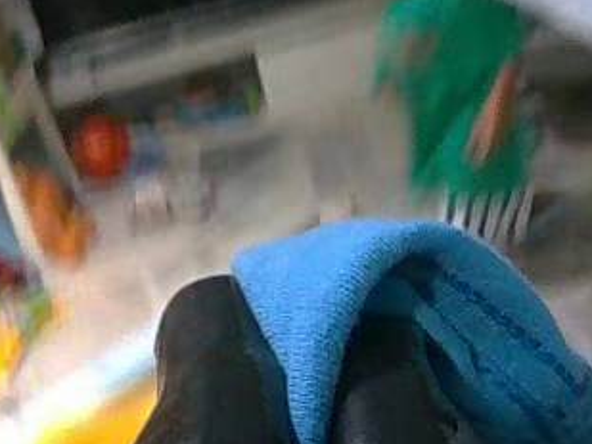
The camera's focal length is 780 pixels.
Measured point to point, the spot at pixel x=294, y=418 and the blue garment at x=516, y=404 are 39 mm apart.
The segment joining the spot at pixel x=288, y=251 and the spot at pixel x=401, y=431 has a length of 29 mm.
In camera coordinates, the blue garment at x=516, y=404 has a depth of 96 mm.
